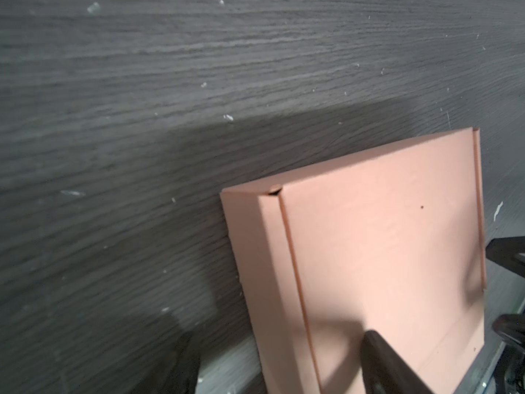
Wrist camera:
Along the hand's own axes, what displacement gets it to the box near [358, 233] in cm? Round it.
right: 3 cm, up: 4 cm, forward: 2 cm
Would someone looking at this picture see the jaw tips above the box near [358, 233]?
no
